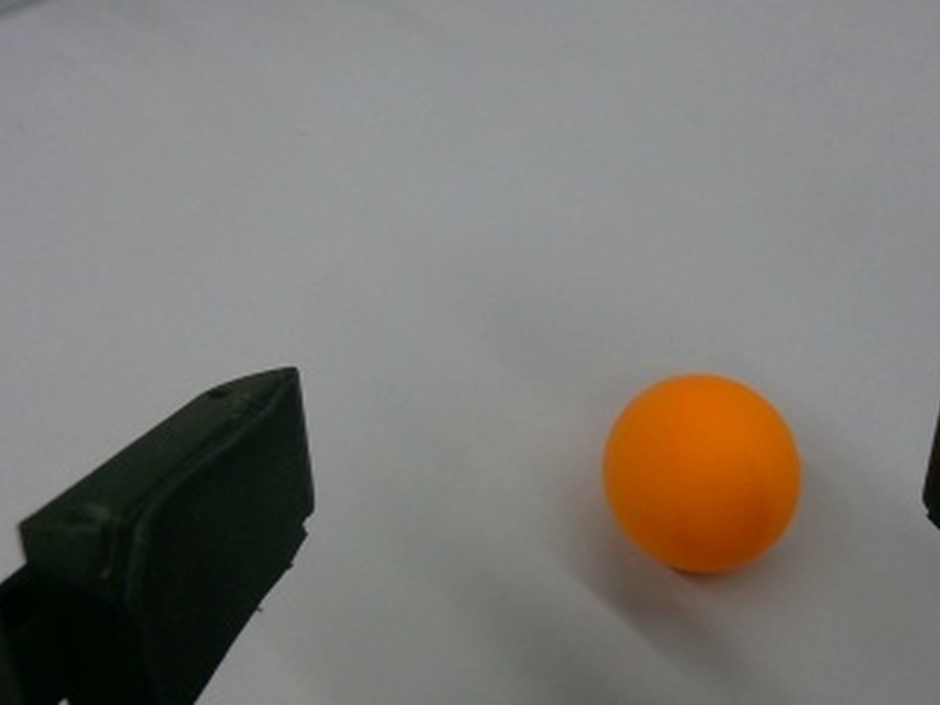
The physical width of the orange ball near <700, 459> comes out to 37 millimetres.
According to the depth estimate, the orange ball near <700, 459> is 115 millimetres from the camera.
